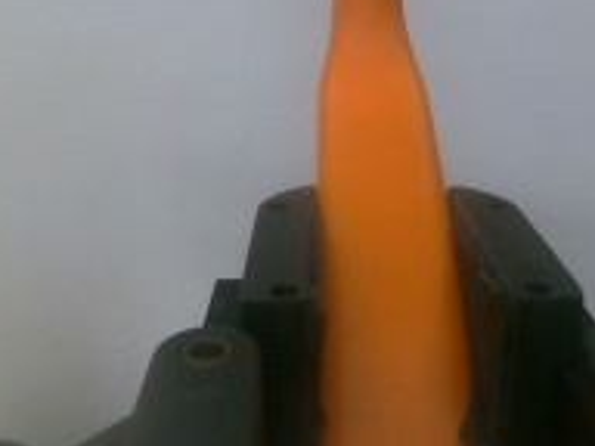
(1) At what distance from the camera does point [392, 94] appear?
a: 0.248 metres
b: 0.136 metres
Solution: b
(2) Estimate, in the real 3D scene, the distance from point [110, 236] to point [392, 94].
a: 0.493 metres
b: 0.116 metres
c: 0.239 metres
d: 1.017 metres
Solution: b
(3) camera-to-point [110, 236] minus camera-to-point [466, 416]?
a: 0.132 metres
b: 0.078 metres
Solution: a
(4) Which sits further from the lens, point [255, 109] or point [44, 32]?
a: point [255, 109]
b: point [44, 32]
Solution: b
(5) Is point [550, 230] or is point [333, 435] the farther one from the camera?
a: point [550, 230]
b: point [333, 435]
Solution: a
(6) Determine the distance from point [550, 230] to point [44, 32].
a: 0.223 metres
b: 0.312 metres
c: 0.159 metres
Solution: a
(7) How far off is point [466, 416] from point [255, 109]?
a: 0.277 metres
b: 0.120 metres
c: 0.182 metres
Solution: c
